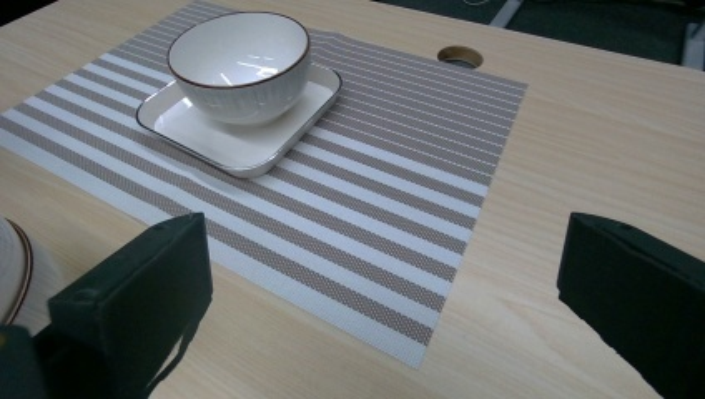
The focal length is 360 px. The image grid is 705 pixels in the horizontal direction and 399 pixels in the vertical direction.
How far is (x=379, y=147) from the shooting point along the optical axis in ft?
1.030

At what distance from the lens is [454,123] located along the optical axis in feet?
1.087

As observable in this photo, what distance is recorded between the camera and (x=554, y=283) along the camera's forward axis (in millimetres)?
235

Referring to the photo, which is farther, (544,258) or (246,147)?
(246,147)

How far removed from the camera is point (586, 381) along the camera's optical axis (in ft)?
0.656

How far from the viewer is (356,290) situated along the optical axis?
235 mm

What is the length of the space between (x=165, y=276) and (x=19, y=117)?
0.417 m

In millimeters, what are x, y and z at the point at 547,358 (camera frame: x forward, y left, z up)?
(208, -113, -92)

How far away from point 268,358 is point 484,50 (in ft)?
1.250

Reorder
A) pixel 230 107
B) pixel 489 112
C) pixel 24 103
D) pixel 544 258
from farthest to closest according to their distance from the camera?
pixel 24 103 > pixel 489 112 > pixel 230 107 > pixel 544 258

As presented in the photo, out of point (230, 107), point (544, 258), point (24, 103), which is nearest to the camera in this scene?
point (544, 258)

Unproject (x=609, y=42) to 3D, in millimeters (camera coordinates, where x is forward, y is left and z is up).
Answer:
(1567, -1125, 685)

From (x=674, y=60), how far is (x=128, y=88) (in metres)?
1.965

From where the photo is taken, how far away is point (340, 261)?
0.248m

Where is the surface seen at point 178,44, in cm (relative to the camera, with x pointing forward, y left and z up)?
(30.2, 14.6, 13.1)

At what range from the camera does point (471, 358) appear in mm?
209

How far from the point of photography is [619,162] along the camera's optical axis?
0.299 metres

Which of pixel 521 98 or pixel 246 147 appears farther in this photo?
pixel 521 98

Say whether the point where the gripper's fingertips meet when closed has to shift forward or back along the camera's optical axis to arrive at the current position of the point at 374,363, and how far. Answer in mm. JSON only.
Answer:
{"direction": "forward", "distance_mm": 96}

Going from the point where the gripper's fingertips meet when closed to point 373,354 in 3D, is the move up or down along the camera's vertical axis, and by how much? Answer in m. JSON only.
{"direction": "down", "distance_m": 0.085}

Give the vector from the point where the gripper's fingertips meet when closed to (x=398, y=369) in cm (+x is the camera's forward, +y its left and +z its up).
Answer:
(9.3, -1.8, -9.1)

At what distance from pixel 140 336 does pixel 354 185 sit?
23.3 centimetres

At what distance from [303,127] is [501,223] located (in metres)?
0.175

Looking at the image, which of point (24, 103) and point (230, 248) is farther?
point (24, 103)

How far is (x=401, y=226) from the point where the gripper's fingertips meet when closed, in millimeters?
154

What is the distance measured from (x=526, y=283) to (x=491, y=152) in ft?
0.395

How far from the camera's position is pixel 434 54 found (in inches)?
15.86
